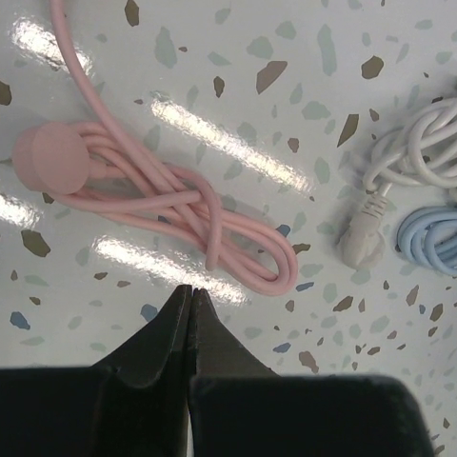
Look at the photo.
real length of the white plug at x=362, y=242: 55 mm
